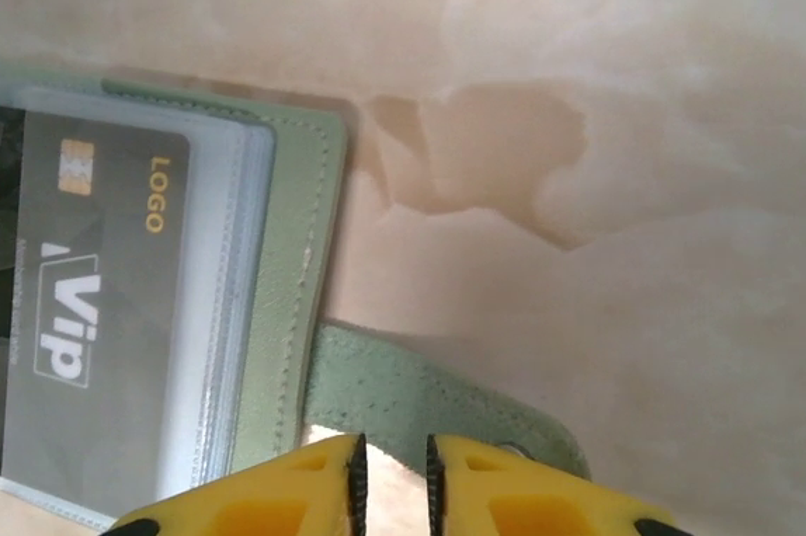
**how far to the dark grey credit card at pixel (79, 317) from the fingertips
[A] 16.3 cm
[B] 11.3 cm
[C] 7.8 cm
[D] 23.4 cm**
C

**Right or left: which way to slide the gripper toward the card holder at pixel (295, 263)?
[A] left
[B] right**
A

**how far ahead of the gripper tips is the card holder at pixel (295, 263) along its axis
[A] 2.7 cm
[B] 5.0 cm**
A

**How much do I need to move up or down, in my own frame, to center the gripper on the card holder at pixel (295, 263)?
[A] down: 2.4 cm
[B] up: 2.4 cm**
B

